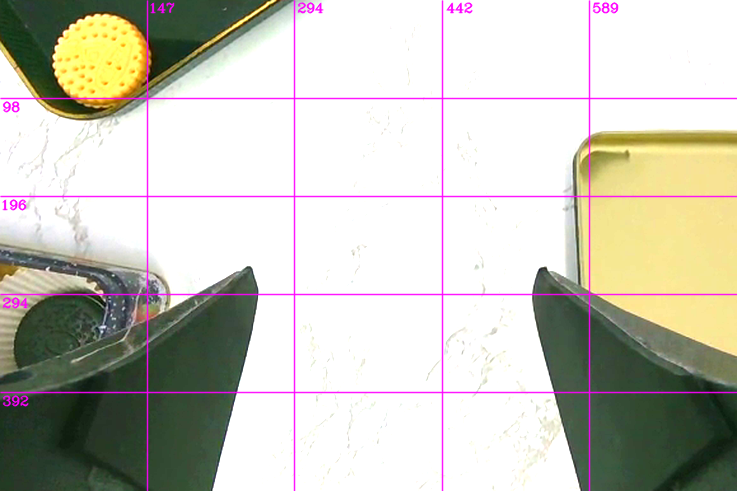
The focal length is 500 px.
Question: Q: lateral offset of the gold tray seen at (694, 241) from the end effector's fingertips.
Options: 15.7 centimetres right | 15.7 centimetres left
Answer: 15.7 centimetres right

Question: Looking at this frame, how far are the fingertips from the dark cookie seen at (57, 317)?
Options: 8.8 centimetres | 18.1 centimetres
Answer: 18.1 centimetres

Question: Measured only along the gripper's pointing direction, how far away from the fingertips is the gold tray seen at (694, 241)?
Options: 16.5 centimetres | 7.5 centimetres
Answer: 7.5 centimetres

